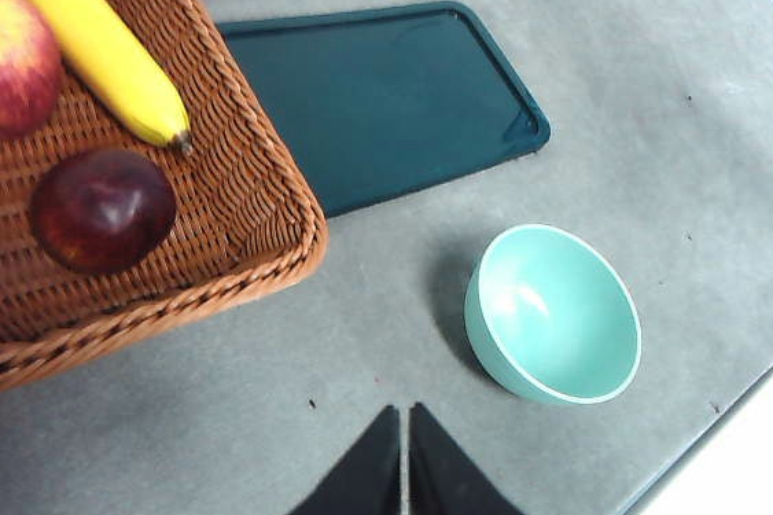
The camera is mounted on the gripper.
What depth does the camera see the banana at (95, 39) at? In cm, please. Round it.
34 cm.
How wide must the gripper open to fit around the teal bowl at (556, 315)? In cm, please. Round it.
12 cm.
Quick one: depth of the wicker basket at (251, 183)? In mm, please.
353 mm.
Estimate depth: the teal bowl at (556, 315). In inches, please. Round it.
18 in.
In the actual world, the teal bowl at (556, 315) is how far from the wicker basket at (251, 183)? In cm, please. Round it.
23 cm.
